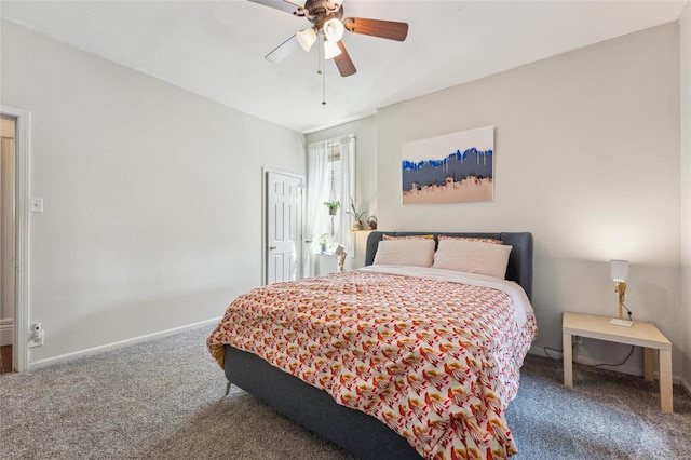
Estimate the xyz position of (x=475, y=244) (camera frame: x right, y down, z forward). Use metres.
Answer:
(1.26, 0.14, 2.85)

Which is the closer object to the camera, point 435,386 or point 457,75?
point 435,386

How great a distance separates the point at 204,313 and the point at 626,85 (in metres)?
4.82

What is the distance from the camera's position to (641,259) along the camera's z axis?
239 centimetres

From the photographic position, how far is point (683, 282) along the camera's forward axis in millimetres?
2203

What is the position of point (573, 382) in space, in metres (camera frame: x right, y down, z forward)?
(1.76, 1.18, 2.26)

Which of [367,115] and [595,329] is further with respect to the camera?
[367,115]

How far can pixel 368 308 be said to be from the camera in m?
1.54

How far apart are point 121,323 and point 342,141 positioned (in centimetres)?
352

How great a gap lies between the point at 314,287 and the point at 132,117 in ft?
8.87

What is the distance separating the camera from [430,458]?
1.10 meters

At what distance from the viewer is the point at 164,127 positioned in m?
3.27

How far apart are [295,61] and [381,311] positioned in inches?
101

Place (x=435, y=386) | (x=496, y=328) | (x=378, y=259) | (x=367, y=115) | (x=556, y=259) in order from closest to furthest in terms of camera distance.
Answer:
(x=435, y=386) < (x=496, y=328) < (x=556, y=259) < (x=378, y=259) < (x=367, y=115)

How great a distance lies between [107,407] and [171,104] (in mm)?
2968

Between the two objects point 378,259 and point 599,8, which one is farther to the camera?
point 378,259

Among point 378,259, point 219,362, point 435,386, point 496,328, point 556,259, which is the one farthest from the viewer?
point 378,259

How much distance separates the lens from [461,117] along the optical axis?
3299mm

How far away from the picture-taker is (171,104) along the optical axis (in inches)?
130

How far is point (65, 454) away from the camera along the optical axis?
4.95 feet

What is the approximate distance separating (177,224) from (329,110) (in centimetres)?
243

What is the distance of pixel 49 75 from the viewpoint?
2.54 m

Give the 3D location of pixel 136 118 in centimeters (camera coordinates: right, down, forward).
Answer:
(-217, -116, 305)
